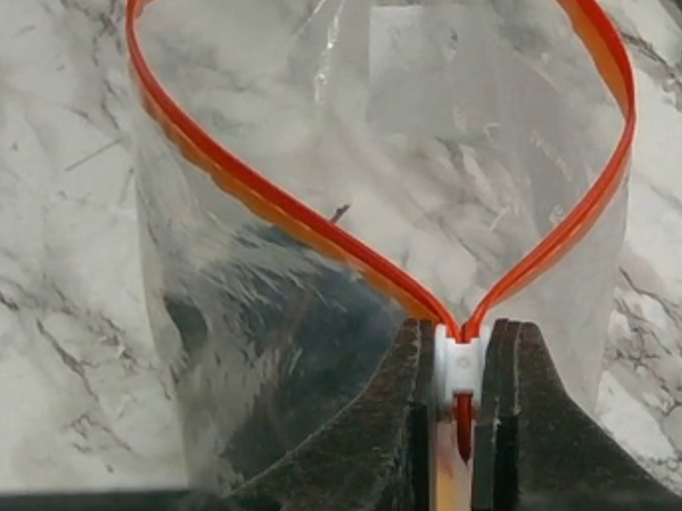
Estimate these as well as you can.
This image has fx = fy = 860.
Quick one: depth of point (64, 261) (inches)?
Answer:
Around 18 in.
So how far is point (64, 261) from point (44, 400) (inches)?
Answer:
3 in
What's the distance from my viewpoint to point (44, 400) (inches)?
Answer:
Roughly 17 in from the viewpoint.
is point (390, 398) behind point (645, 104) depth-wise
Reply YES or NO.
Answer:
NO
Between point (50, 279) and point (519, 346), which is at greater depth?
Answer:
Point (50, 279) is more distant.
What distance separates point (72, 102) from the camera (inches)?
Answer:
19 in or so.
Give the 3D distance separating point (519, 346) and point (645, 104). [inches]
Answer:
Approximately 18 in.
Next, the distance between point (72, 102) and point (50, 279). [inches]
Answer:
I'd say 4 in.
